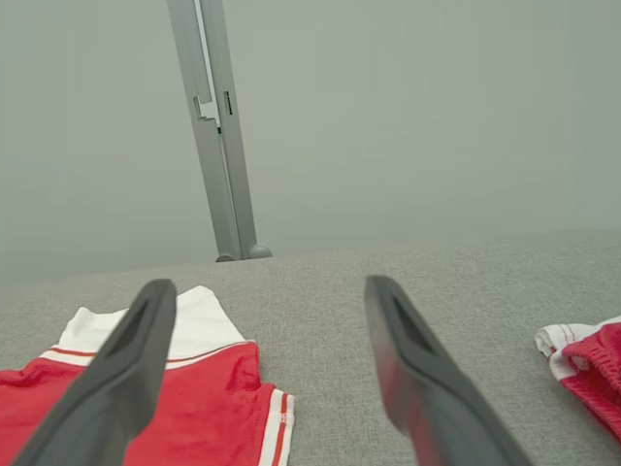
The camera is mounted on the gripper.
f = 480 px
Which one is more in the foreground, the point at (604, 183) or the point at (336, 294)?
the point at (336, 294)
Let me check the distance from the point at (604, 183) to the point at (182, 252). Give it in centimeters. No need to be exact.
approximately 68cm
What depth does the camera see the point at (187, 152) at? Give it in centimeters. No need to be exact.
approximately 75cm
